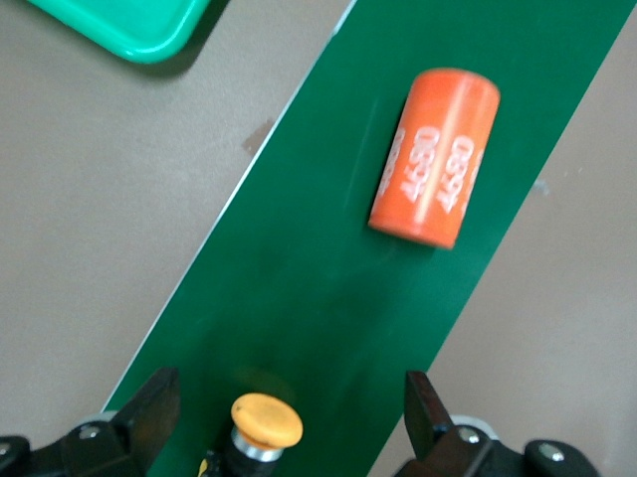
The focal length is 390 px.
> If this image had been mistakenly mirrored left-to-right, on which side of the orange numbered cylinder @ (443, 131) would the yellow-capped button @ (264, 419) appear, right or left?
Right
> Imagine looking back at the camera from the far side of the scene. Would the orange numbered cylinder @ (443, 131) be on your right or left compared to the yellow-capped button @ (264, 419)?
Left
> Suppose a robot must pull the green tray @ (142, 30), not push it, so it ends up further off-centre in the image. Which side of the green tray @ (142, 30) should the gripper hold, right or left?
Left
> Turn the image a quarter turn anticlockwise: which of the yellow-capped button @ (264, 419) or the orange numbered cylinder @ (443, 131) is then nearer the left-hand edge?
The orange numbered cylinder
